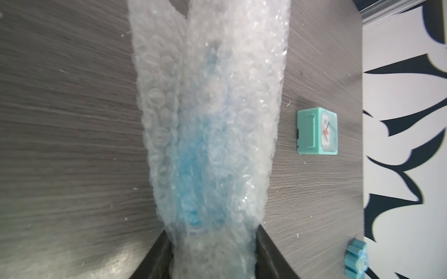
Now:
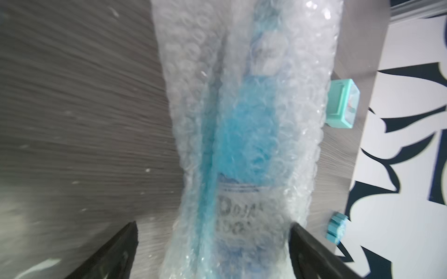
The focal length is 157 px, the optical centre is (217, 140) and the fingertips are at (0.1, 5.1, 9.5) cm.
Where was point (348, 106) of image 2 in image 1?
[325, 134]
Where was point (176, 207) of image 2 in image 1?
out of view
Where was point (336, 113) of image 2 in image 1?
[312, 146]
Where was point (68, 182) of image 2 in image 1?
out of view
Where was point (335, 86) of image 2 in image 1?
[304, 117]
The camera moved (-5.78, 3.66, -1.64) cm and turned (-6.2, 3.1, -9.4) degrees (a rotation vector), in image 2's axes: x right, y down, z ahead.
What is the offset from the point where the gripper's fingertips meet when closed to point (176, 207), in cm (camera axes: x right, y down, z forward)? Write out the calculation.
In image 1: out of view, so can't triangulate
Depth ≈ 11.5 cm
Right of the camera ≈ -3.0 cm
Down from the camera ≈ 4.6 cm
Offset = (right, down, depth) - fingertips = (-3.0, 4.6, 11.5) - (0.1, 5.1, 9.5) = (-3.1, -0.5, 2.0) cm
Would the fingertips close on that exact spot? no
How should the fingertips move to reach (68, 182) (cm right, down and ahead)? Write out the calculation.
In image 1: out of view, so can't triangulate
Depth ≈ 7.8 cm
Right of the camera = (x - centre x) * depth / focal length = (68 - 217) * 7.8 / 157 = -7.4 cm
Down from the camera = (y - centre y) * depth / focal length = (182 - 140) * 7.8 / 157 = 2.1 cm
Offset = (right, down, depth) - fingertips = (-7.4, 2.1, 7.8) - (0.1, 5.1, 9.5) = (-7.5, -3.0, -1.7) cm
Would the fingertips close on that exact spot? no
